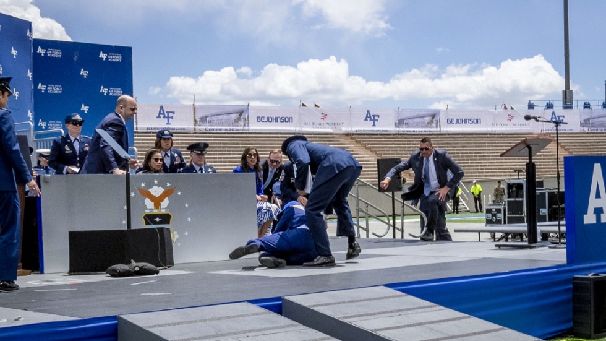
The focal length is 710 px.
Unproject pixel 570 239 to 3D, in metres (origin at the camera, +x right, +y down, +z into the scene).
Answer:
(2.15, 0.56, 5.74)

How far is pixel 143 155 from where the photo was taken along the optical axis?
29969mm

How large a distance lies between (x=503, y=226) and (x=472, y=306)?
579 cm

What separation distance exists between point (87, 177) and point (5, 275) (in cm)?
217

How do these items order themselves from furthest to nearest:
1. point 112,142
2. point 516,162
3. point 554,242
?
point 516,162 > point 554,242 > point 112,142

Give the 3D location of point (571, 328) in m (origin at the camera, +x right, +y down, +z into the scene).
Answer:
(2.10, 1.24, 5.58)

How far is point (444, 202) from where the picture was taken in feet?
33.6

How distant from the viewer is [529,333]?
5223 mm

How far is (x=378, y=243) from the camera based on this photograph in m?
10.0

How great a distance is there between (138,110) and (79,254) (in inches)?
919

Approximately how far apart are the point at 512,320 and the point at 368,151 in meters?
31.3

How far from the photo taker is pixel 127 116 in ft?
25.3

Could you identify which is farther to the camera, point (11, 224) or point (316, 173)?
point (316, 173)

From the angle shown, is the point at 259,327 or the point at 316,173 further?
the point at 316,173

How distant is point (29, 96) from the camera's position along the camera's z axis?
14648mm

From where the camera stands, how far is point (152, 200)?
7828mm

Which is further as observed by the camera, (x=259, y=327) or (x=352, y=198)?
(x=352, y=198)

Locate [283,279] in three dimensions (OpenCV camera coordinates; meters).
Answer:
(-0.15, 0.85, 5.61)

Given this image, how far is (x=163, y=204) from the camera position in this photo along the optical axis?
790 centimetres

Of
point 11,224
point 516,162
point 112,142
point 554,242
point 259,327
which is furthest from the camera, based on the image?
point 516,162

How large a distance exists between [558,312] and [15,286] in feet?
13.7

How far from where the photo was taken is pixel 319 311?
153 inches

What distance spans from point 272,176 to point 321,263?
11.3ft
